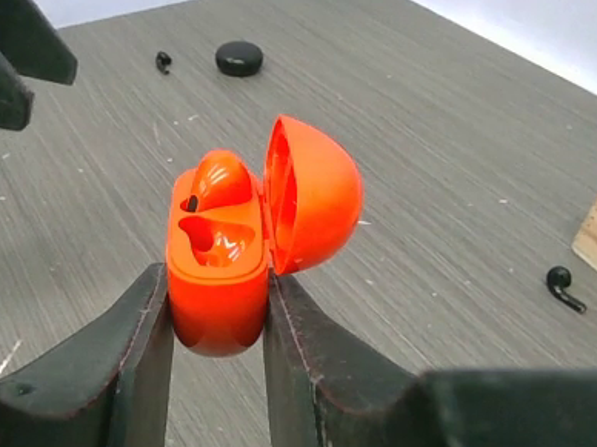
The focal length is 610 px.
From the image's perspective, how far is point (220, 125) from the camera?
21.14 inches

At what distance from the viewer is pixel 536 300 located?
0.414 m

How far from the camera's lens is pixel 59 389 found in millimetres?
72

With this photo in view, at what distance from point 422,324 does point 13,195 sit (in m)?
0.311

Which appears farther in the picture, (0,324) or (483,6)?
(483,6)

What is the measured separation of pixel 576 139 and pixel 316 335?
0.535m

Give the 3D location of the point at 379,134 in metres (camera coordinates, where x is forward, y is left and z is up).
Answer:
(0.547, -0.070, 0.079)

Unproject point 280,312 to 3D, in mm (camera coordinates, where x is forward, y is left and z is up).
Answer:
(111, 3, -16)

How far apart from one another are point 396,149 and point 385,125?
0.128 feet

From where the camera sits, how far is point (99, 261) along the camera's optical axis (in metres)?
0.401

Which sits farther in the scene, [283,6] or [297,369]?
[283,6]

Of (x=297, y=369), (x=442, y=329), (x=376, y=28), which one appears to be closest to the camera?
(x=297, y=369)

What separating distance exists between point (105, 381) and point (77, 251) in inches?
13.96

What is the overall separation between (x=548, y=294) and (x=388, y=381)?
0.375 meters

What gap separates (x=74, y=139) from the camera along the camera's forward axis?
1.647 feet

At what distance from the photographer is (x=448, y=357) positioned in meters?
0.374

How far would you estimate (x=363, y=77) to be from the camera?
0.621m

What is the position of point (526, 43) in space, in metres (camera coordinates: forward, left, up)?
(0.710, -0.257, 0.205)

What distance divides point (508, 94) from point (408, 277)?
0.290 meters

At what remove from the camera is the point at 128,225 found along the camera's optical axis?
1.409 ft

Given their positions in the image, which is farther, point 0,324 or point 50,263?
point 50,263

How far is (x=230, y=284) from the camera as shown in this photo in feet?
0.370

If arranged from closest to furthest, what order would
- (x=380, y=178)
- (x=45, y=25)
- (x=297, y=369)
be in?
(x=297, y=369) < (x=45, y=25) < (x=380, y=178)
